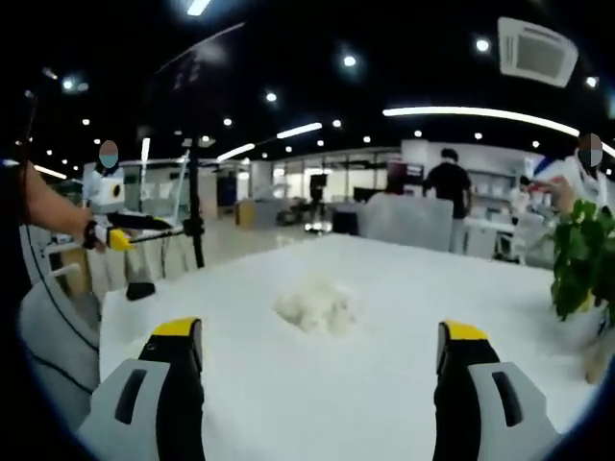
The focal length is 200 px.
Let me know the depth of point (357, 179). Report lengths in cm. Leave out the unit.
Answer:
577.2
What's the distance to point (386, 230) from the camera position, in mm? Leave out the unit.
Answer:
1071
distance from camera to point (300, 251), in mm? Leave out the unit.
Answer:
871
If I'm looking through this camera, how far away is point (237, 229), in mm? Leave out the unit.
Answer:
5448
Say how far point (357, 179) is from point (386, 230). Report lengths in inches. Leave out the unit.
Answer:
198.1
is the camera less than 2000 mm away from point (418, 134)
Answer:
No.
